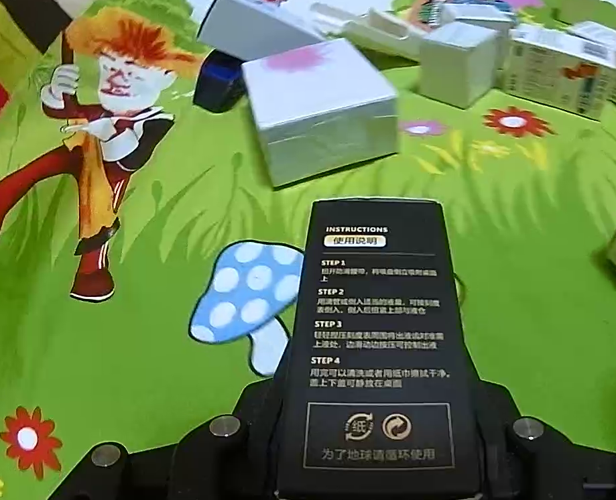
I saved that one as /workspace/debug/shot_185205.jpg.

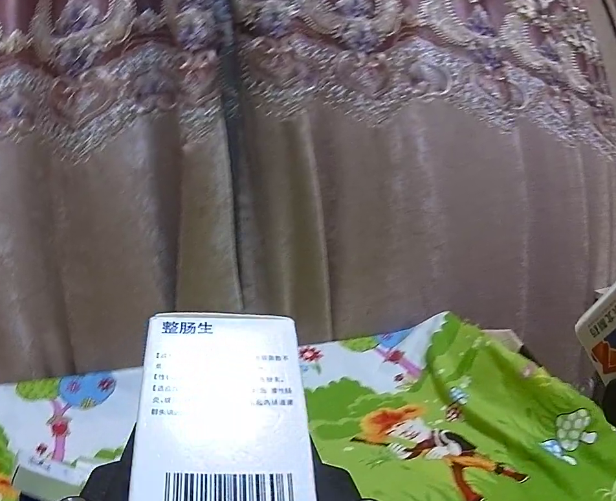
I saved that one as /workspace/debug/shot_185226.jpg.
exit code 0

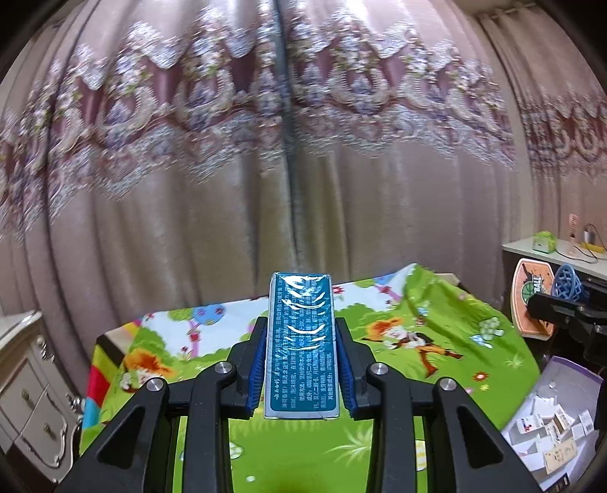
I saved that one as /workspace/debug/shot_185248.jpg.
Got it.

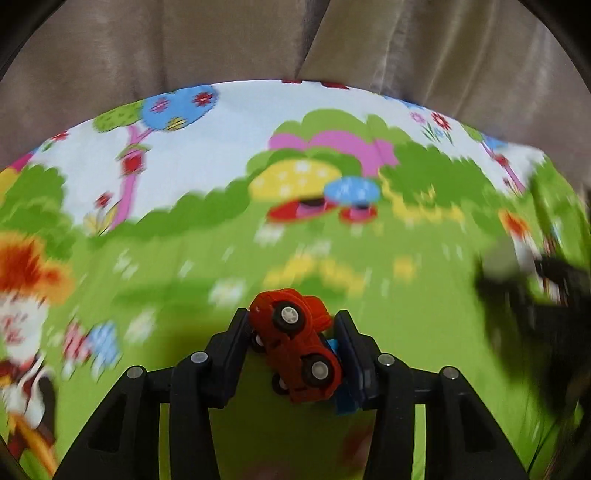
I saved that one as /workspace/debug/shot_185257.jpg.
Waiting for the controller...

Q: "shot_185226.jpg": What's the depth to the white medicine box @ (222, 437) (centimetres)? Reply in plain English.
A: Roughly 7.8cm.
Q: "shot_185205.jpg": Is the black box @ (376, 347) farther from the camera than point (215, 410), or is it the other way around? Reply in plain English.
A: I'd go with point (215, 410).
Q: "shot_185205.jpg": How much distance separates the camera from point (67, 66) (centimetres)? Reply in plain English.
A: Close to 24.4cm.
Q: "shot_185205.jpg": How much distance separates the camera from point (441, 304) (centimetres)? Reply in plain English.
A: Its depth is about 9.2cm.
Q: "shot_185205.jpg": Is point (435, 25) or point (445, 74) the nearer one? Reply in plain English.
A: Should be point (445, 74).
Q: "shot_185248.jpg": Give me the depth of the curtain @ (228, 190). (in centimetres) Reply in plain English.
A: About 59.3cm from the camera.
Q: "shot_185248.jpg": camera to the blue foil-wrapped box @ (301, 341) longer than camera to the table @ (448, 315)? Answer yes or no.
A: No
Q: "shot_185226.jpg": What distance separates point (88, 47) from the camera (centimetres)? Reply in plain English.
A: Close to 50.2cm.
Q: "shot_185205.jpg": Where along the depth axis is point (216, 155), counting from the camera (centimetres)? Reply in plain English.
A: Around 22.7cm.
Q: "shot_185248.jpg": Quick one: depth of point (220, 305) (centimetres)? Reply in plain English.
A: Around 66.6cm.
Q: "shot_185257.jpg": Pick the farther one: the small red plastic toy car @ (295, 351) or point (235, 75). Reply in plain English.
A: Point (235, 75) sits farther back.
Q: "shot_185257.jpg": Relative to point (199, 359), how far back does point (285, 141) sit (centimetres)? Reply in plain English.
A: About 15.3cm.
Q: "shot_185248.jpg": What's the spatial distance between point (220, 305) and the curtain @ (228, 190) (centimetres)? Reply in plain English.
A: It comes to 33.7cm.
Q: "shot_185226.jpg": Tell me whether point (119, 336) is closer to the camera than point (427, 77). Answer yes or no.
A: Yes
